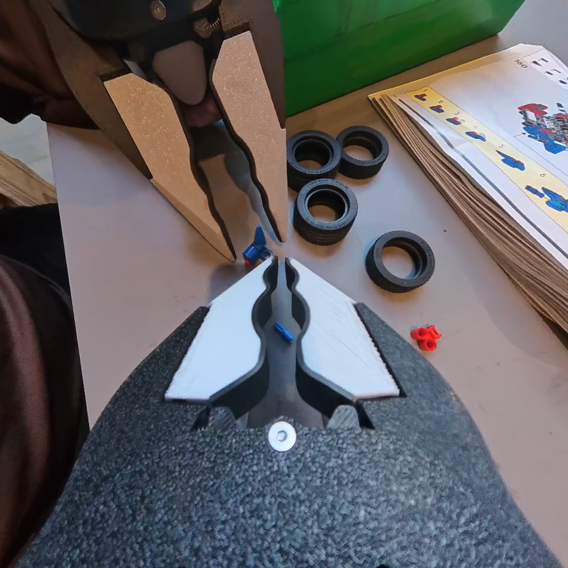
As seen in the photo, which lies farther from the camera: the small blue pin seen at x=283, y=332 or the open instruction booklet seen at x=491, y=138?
the open instruction booklet
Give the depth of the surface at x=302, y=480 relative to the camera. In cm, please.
~4.5 centimeters
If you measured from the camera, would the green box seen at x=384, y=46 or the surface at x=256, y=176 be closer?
the surface at x=256, y=176
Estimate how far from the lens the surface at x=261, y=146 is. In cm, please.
~12.7 centimeters
